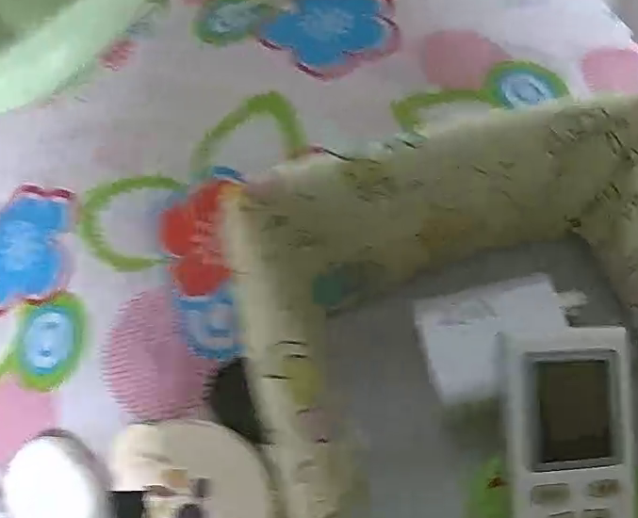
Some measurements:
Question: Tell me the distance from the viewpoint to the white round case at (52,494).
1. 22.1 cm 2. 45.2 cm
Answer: 1

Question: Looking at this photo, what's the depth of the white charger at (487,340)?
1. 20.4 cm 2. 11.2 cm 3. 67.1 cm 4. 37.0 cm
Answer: 1

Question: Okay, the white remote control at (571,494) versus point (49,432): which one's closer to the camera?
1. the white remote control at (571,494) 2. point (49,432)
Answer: 1

